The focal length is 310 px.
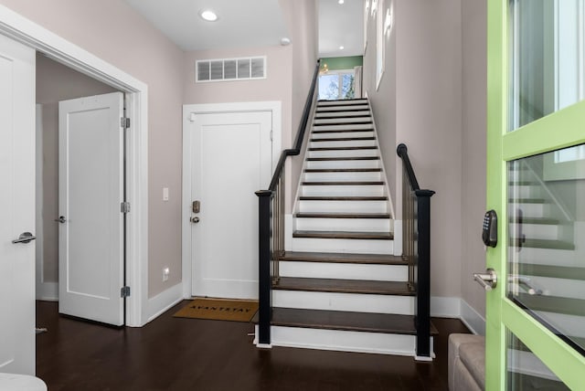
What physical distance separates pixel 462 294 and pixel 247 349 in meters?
1.98

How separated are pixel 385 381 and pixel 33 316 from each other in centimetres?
218

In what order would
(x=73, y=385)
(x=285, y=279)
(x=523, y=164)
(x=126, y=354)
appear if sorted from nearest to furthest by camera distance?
1. (x=523, y=164)
2. (x=73, y=385)
3. (x=126, y=354)
4. (x=285, y=279)

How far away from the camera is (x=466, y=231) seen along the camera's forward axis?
2.81 metres

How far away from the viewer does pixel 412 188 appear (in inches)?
97.7

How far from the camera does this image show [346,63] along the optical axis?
9805 millimetres

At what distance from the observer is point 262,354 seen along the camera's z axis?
2266 millimetres

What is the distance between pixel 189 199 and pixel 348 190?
1.83 meters

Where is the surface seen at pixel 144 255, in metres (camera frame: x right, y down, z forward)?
(-1.31, 0.53, 2.79)

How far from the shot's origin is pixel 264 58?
10.8ft

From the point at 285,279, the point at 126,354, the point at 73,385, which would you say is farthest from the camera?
the point at 285,279

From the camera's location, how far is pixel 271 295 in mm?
2609

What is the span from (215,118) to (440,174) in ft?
7.77

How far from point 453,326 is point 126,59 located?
3524mm

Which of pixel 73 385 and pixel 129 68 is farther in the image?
pixel 129 68

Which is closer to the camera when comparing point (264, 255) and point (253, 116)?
point (264, 255)

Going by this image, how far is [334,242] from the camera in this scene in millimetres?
3078

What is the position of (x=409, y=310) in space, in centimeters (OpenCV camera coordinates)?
(92, 90, 246)

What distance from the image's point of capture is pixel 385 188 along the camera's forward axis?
3.58 meters

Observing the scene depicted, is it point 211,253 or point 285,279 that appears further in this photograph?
point 211,253

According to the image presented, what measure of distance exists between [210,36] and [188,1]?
22.9 inches

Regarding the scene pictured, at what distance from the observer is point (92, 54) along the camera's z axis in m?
2.21

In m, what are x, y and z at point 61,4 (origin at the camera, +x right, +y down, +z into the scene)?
(-1.45, -1.20, 1.97)
